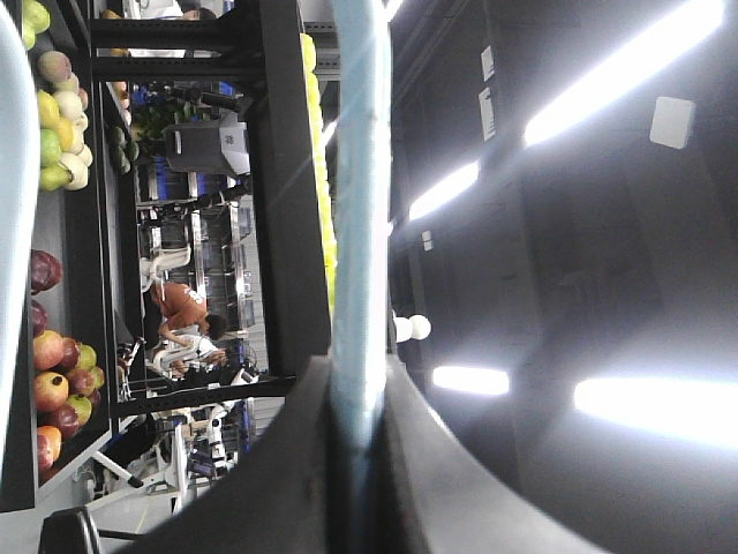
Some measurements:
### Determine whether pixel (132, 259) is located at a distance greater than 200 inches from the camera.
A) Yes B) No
B) No

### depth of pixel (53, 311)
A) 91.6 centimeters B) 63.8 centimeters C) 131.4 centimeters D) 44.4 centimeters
C) 131.4 centimeters

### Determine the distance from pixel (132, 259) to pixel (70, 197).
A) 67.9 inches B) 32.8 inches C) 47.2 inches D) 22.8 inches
B) 32.8 inches

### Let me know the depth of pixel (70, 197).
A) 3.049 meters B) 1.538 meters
B) 1.538 meters

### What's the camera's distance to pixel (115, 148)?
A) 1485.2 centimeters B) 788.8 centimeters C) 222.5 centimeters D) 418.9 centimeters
C) 222.5 centimeters

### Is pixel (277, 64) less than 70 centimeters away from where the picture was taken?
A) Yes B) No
B) No

